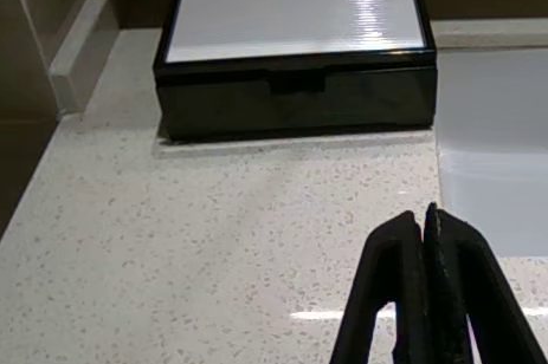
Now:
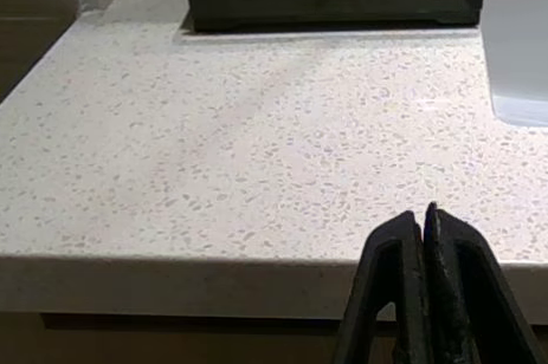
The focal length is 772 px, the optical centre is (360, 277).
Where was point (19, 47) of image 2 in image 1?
[4, 146]
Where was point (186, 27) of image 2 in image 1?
[162, 135]
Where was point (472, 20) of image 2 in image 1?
[427, 122]
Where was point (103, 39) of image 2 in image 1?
[86, 152]
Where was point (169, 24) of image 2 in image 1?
[146, 131]
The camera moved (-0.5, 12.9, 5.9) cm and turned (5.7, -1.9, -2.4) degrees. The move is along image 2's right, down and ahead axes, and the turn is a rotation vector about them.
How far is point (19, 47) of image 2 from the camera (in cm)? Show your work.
Same point in image 1: (4, 146)
Lens distortion: small
With the camera's turn undone = (4, 146) rotated by (-5.7, 1.9, 2.4) degrees = (43, 211)
Parallax in y = 211 - 47 = 164 px
Pixels from centre = 211 - 277 = -66 px
Depth = (focal length × move down - pixels from centre × move ahead) / parallax = (772 × 12.9 - (-66) × 5.9) / 164 = (9958.8 - (-389.4)) / 164 = 10348.2 / 164 = 63.1 cm
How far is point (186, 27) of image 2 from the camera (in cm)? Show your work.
Same point in image 1: (162, 135)
Lens distortion: small
With the camera's turn undone = (162, 135) rotated by (-5.7, 1.9, 2.4) degrees = (196, 207)
Parallax in y = 207 - 27 = 180 px
Pixels from centre = 207 - 277 = -70 px
Depth = (focal length × move down - pixels from centre × move ahead) / parallax = (772 × 12.9 - (-70) × 5.9) / 180 = (9958.8 - (-413)) / 180 = 10371.8 / 180 = 57.6 cm
